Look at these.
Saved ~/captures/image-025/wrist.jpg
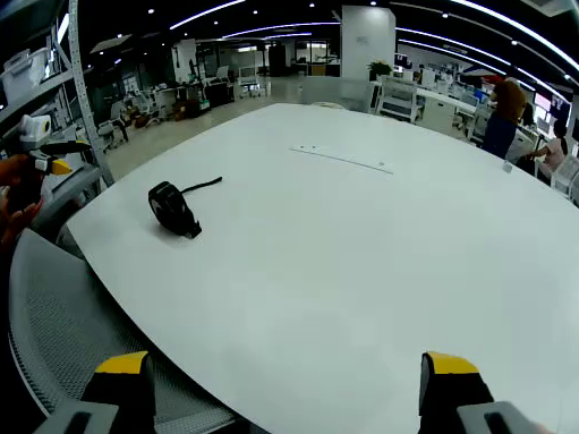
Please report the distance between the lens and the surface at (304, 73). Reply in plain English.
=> The camera is separated from the surface at (304, 73) by 5.62 metres.
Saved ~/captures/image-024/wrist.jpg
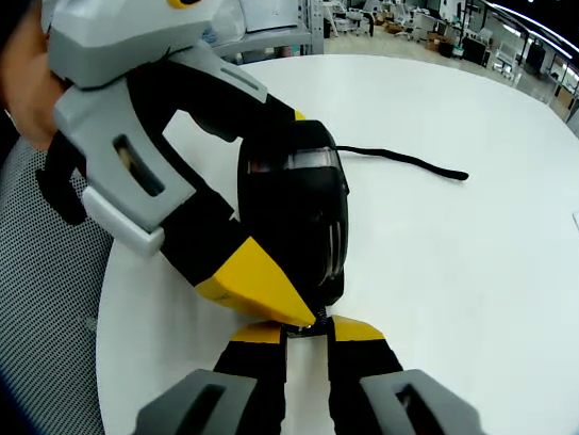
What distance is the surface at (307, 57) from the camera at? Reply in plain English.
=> The distance from the camera to the surface at (307, 57) is 0.38 metres.
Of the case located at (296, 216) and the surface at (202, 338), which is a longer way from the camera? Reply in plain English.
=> Of the case located at (296, 216) and the surface at (202, 338), the camera is farther from the surface at (202, 338).
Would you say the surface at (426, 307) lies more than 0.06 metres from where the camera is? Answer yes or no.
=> Yes
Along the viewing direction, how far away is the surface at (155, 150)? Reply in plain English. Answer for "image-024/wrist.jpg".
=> The range from the camera to the surface at (155, 150) is 0.07 metres.
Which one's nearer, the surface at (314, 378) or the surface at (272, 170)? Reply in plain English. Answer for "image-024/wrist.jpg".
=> Between the surface at (314, 378) and the surface at (272, 170), the one closer to the camera is the surface at (272, 170).
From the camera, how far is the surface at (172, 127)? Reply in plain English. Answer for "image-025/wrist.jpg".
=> The surface at (172, 127) appears at a camera distance of 3.85 metres.
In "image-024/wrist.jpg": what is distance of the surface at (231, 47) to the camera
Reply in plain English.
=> The distance from the camera to the surface at (231, 47) comes out to 0.74 metres.
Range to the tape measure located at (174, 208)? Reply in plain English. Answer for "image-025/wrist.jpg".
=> The tape measure located at (174, 208) appears at a camera distance of 0.37 metres.
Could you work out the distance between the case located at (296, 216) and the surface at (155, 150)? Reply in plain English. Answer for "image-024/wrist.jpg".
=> The distance separating the case located at (296, 216) and the surface at (155, 150) is roughly 0.06 metres.
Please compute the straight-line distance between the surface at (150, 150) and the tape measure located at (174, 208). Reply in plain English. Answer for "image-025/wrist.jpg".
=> The distance from the surface at (150, 150) to the tape measure located at (174, 208) is 3.36 metres.
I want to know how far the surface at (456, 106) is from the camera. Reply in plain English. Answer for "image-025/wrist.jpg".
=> The camera is separated from the surface at (456, 106) by 2.27 metres.
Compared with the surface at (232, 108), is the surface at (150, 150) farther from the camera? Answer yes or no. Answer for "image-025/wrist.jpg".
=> No
